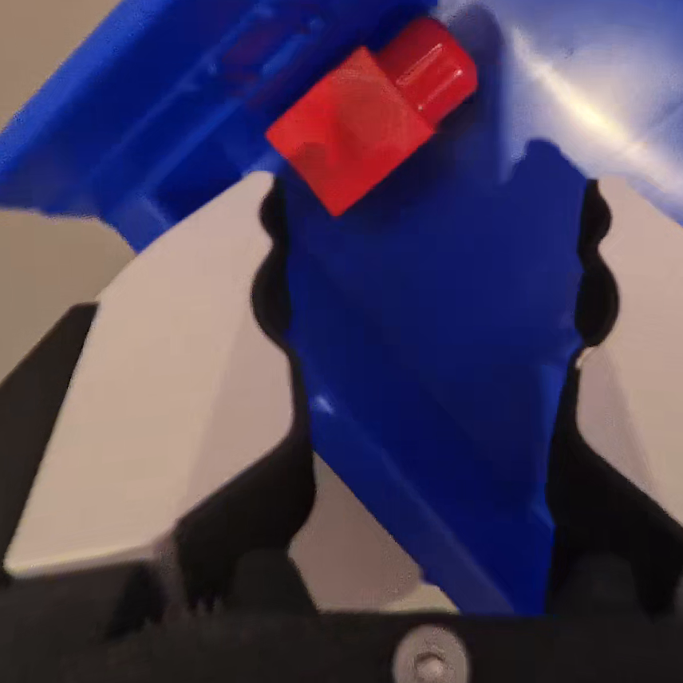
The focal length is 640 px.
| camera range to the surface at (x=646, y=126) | 17.8cm |
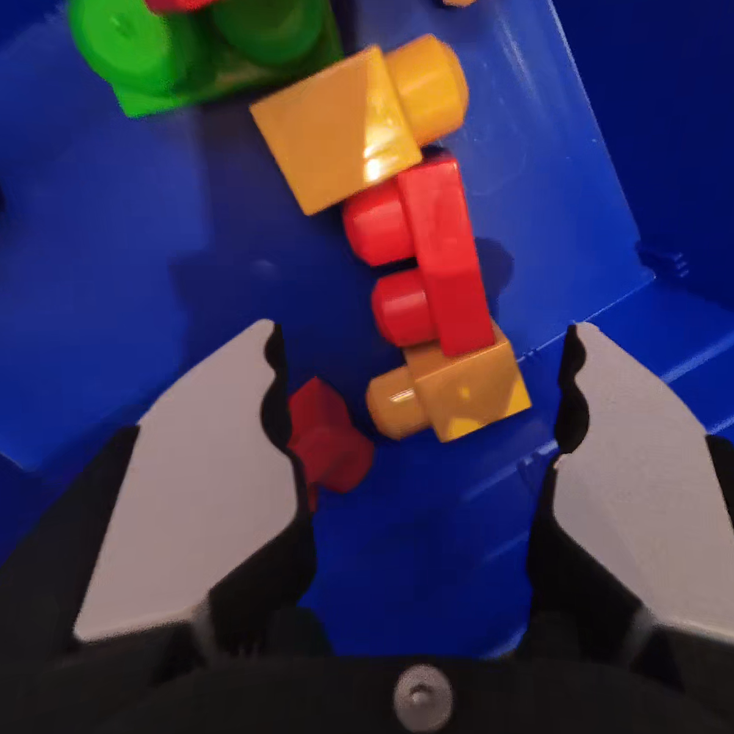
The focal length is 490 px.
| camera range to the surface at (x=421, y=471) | 19.7cm |
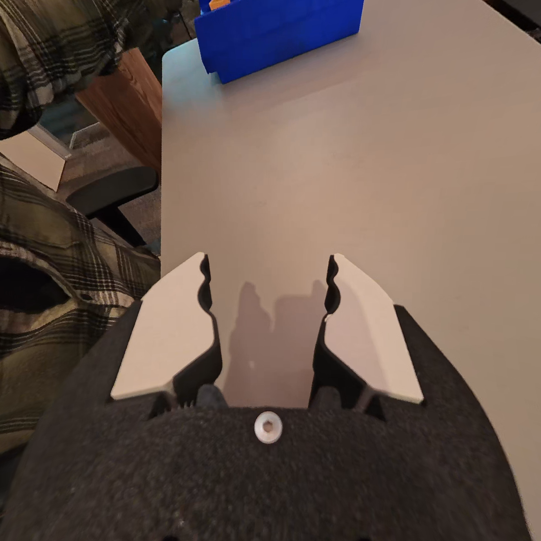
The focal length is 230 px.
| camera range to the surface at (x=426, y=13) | 38.4cm |
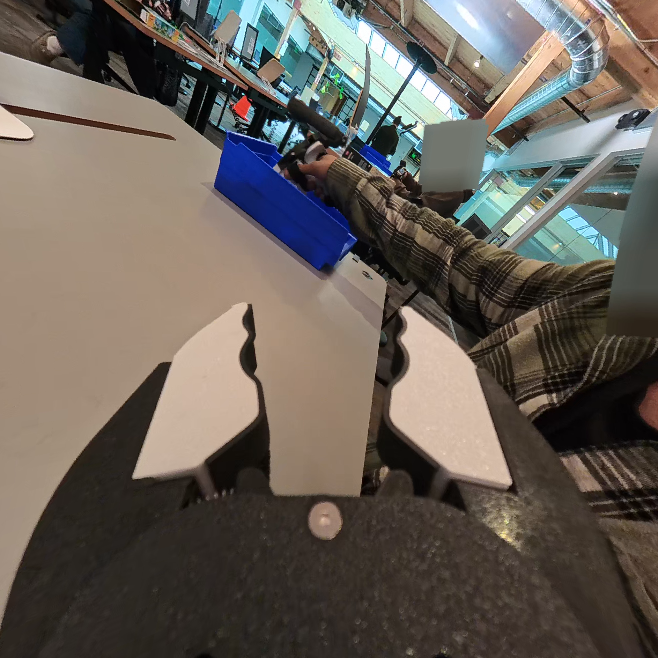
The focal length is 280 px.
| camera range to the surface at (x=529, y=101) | 385.5cm |
